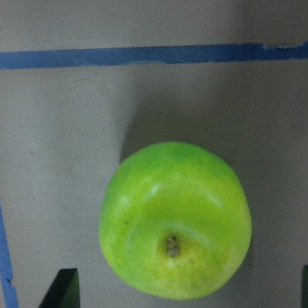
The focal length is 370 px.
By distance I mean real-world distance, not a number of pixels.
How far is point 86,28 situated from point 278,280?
0.212 metres

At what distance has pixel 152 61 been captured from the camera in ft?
0.692

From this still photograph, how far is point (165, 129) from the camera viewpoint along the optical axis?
0.225 meters

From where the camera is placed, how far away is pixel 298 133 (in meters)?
0.222

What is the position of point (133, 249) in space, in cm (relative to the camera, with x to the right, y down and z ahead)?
(-1.0, 4.6, 17.9)

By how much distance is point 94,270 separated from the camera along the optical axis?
26.3 cm

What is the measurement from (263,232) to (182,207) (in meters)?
0.097

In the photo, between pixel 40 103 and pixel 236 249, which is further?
pixel 40 103

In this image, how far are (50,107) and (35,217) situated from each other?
7.8 centimetres

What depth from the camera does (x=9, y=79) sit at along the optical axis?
0.714ft

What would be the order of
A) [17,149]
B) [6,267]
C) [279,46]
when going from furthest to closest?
[6,267] > [17,149] > [279,46]

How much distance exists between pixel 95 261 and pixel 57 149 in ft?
0.283

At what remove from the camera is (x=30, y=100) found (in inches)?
8.73

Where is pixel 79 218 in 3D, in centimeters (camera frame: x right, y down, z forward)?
(-5.0, 4.4, 24.8)

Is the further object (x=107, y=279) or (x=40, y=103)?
(x=107, y=279)

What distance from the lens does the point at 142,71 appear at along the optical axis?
0.213 m

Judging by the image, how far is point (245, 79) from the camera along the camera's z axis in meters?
0.212
